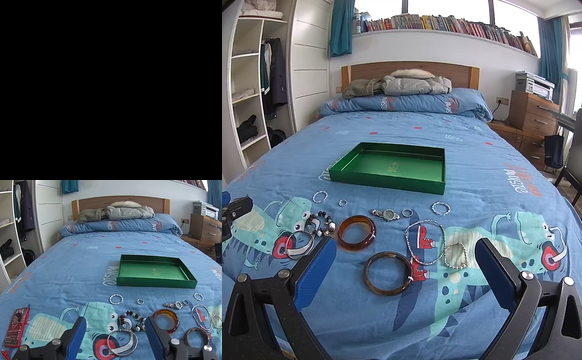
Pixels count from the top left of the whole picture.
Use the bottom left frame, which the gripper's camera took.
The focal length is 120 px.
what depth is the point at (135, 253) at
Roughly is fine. Roughly 68 centimetres
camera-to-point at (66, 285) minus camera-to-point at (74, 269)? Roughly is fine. Roughly -12 centimetres
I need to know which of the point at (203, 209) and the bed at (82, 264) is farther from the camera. The point at (203, 209)
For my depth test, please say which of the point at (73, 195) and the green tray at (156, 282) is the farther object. The point at (73, 195)
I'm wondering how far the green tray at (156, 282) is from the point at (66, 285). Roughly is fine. Roughly 33 centimetres
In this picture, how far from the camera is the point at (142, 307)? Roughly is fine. Roughly 32 centimetres
